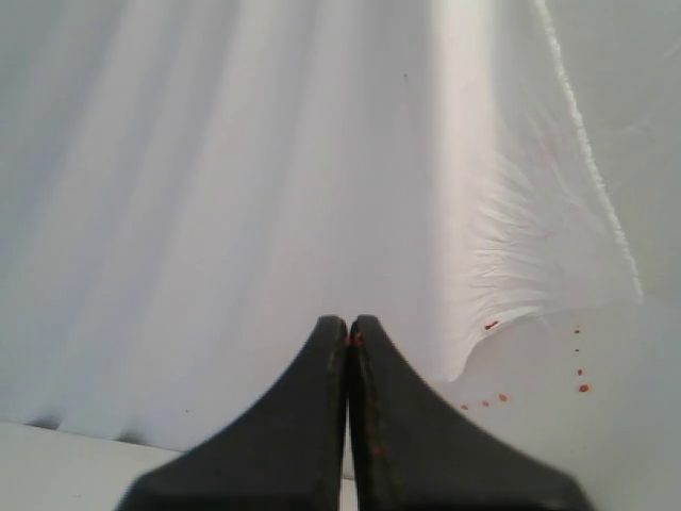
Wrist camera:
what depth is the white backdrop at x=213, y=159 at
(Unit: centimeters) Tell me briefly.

The depth of the white backdrop at x=213, y=159 is 65.6 centimetres.

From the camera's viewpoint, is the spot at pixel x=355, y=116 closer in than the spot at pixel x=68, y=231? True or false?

True.

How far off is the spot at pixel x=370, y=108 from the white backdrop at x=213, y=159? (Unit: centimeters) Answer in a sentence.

The actual distance between the white backdrop at x=213, y=159 and the spot at pixel x=370, y=108 is close to 22.5 centimetres.

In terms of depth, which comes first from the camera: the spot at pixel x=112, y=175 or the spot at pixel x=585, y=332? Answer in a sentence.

In the depth comparison of the spot at pixel x=112, y=175 and the spot at pixel x=585, y=332, the closer one is the spot at pixel x=585, y=332.

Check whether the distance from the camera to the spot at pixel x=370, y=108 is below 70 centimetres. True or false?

True.

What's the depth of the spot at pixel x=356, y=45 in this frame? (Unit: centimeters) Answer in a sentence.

In camera coordinates, the spot at pixel x=356, y=45 has a depth of 53.7 centimetres.

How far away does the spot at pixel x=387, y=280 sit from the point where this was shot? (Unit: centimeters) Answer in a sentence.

Along the camera's viewing axis, the spot at pixel x=387, y=280 is 57.6 centimetres out.

